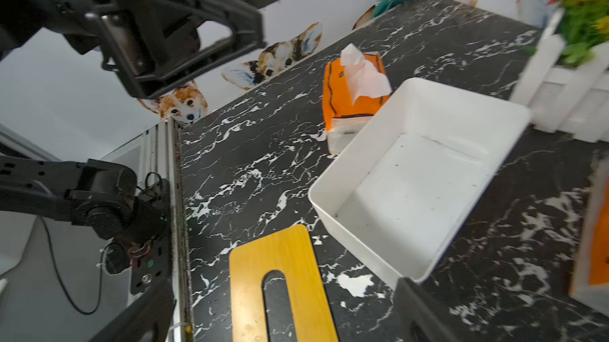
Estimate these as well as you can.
(1) in gripper-cam coordinates, is the tissue paper near (368, 83) an up move or a down move?
Solution: Up.
(2) What's the move from fingertips to the orange pack near (336, 97), per gripper axis?
Solution: 7.8 cm right; 0.7 cm up; 30.3 cm forward.
(3) If the end effector travels 70 cm straight along where it's pointed, does it stop short of the tissue paper near (368, 83)?
Solution: No.
(4) Left or right of the gripper: the tissue paper near (368, 83)?
Solution: Right.
